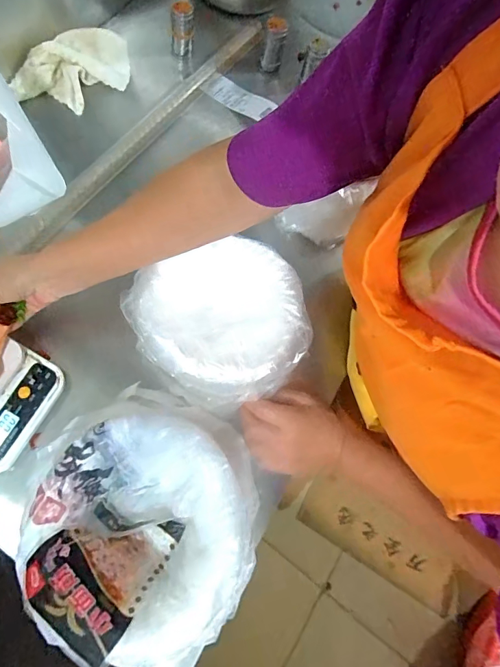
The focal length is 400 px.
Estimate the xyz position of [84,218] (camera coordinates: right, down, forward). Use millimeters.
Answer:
(-260, -181, 586)

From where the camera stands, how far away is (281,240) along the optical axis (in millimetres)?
585

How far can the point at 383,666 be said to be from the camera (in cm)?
126.3

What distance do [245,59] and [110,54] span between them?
249 millimetres

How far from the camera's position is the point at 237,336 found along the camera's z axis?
438 millimetres

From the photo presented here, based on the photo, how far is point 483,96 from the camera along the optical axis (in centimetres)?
19.1

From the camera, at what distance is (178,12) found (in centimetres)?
61.6

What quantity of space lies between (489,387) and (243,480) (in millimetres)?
316

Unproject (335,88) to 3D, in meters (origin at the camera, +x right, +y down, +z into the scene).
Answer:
(0.055, -0.158, 0.246)

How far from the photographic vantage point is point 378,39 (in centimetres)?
21.4

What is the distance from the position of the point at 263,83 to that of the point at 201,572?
73.5 centimetres

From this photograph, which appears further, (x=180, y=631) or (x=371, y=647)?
(x=371, y=647)

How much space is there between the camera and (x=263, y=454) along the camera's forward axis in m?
0.499

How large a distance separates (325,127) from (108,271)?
259 millimetres

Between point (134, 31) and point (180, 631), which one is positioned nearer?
point (180, 631)

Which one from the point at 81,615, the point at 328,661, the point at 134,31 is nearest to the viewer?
the point at 81,615

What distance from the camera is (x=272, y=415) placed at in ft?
1.591

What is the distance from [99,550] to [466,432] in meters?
0.324

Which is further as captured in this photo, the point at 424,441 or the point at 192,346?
the point at 192,346

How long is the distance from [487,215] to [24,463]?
0.524m

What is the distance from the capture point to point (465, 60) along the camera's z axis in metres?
0.193

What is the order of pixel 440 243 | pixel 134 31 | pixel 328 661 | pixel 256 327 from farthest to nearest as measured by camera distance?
pixel 328 661 > pixel 134 31 > pixel 256 327 > pixel 440 243

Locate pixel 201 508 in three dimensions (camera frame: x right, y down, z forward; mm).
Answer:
(-47, 154, 393)
